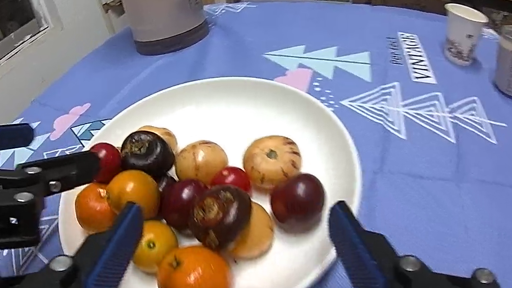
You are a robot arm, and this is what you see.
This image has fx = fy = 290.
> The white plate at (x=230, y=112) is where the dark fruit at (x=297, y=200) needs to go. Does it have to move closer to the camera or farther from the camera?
farther
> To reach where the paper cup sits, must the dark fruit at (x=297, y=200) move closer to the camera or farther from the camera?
farther
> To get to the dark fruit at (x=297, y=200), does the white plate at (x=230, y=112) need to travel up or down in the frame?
down
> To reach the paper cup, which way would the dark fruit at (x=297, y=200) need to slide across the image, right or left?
right
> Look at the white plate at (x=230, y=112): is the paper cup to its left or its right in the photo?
right
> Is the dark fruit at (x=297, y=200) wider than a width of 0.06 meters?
no
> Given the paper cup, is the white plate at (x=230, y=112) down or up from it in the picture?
down
